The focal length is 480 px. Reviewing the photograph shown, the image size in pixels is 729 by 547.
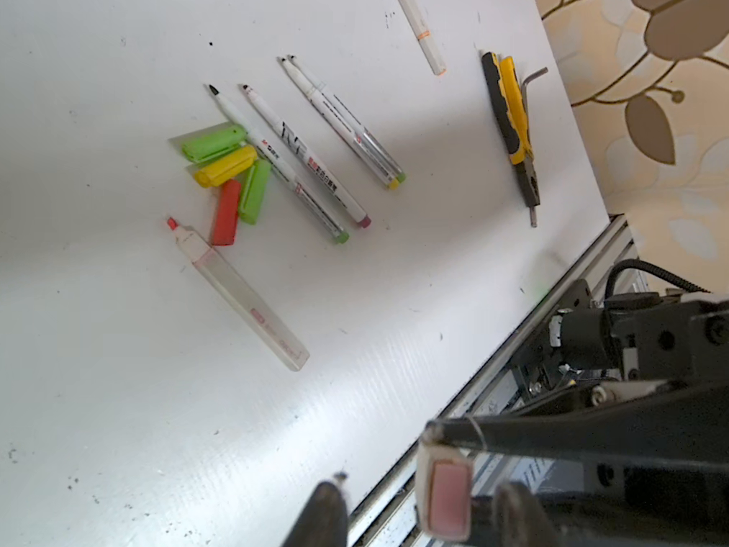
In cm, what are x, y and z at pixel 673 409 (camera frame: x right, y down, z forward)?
(7.6, 3.1, 11.2)

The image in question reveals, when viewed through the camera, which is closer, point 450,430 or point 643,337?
point 450,430

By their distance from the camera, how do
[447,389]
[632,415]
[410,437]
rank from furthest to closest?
1. [447,389]
2. [410,437]
3. [632,415]

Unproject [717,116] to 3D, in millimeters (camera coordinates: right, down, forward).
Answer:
(493, -203, 600)

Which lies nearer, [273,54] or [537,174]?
[273,54]

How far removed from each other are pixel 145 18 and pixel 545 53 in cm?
53.6

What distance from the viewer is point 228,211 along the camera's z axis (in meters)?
0.318

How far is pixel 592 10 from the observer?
0.660 metres

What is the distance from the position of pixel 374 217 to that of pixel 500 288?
0.579 feet

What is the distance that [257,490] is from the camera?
1.034ft

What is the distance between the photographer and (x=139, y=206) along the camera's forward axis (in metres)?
0.294

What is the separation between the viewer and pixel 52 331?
263mm

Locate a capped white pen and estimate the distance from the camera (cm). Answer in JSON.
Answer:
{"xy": [408, 6], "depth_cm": 46.8}

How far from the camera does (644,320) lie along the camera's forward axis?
6.35 inches

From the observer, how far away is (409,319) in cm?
41.1

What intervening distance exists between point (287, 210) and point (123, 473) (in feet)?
0.569

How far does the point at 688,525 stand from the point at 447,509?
2.51 inches

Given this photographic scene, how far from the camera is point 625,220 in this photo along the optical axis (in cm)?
72.4
